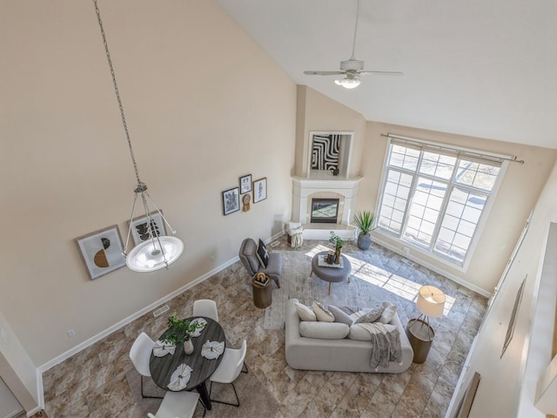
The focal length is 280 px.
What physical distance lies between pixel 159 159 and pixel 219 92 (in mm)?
1609

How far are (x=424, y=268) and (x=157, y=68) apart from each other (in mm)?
6787

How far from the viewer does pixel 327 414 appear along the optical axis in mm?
3854

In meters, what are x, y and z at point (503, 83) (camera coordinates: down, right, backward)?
(-1.41, 2.52, -3.16)

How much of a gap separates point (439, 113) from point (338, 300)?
12.7ft

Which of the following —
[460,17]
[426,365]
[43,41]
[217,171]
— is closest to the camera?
[460,17]

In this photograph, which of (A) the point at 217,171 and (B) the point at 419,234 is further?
(B) the point at 419,234

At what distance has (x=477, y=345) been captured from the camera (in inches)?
169

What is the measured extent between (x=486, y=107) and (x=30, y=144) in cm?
592

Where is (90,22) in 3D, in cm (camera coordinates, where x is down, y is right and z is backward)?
(-231, -232, -349)

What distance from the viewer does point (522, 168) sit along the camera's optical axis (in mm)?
4902

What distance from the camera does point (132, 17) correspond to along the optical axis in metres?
3.80

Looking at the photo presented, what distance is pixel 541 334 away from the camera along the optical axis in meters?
1.24

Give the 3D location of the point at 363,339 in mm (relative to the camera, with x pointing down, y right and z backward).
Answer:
(1865, 1216, -4043)

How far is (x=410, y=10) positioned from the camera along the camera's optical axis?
9.12 feet

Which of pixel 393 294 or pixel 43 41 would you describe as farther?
pixel 393 294

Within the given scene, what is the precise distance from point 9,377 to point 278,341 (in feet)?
11.8

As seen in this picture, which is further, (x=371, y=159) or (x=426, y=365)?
(x=371, y=159)

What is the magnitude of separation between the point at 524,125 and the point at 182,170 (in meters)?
5.28

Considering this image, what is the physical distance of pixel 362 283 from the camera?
6.18m

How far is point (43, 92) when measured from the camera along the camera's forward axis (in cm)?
339

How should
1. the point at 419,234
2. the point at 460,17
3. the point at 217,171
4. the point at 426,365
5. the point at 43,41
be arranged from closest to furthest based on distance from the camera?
the point at 460,17
the point at 43,41
the point at 426,365
the point at 217,171
the point at 419,234

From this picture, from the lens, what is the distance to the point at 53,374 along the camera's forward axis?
4332 mm
